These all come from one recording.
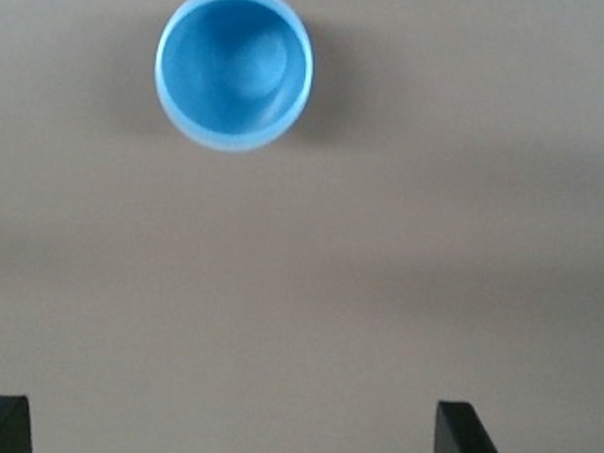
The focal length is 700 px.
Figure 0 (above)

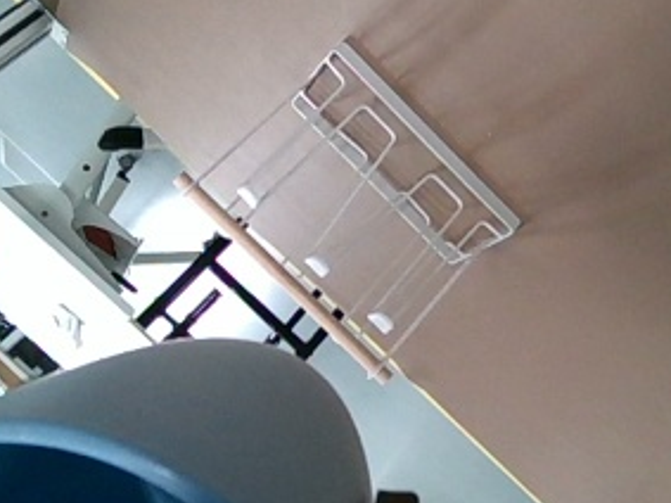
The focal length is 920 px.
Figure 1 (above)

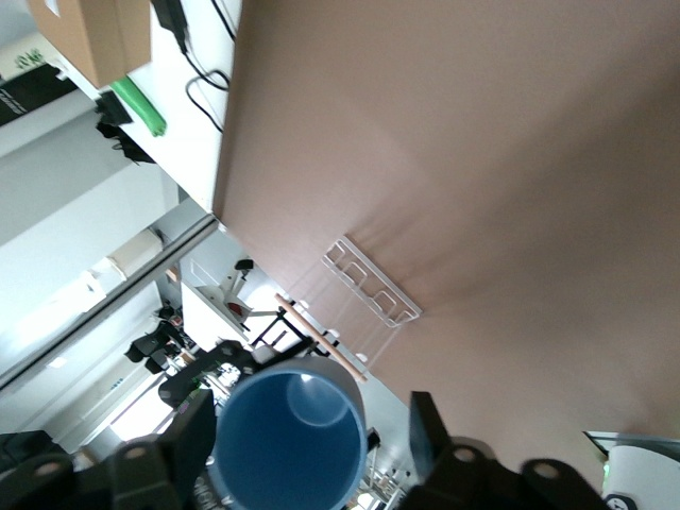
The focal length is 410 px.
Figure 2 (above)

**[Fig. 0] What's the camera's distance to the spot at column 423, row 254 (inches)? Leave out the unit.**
18.9

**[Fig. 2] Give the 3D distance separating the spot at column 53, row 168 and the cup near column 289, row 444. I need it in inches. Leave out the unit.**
101.4

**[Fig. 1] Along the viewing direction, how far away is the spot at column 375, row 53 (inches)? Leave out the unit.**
30.5

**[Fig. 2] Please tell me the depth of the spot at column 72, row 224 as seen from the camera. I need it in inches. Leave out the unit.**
93.4

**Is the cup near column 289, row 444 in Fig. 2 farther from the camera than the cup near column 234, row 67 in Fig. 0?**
no

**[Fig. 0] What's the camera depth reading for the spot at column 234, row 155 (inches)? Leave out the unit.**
18.2

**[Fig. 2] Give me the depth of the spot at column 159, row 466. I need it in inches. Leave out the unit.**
4.2

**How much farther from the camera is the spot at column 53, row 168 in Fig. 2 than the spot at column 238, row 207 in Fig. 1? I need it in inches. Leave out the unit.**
53.5

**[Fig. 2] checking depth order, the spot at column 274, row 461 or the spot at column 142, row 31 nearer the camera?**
spot at column 274, row 461

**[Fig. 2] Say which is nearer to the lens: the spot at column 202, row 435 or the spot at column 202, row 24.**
spot at column 202, row 435

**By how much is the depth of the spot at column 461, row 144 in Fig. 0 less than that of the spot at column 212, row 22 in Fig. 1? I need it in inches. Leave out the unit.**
18.4

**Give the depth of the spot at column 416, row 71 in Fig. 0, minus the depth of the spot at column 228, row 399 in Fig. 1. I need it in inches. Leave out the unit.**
12.0

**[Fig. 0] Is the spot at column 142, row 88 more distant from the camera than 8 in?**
yes

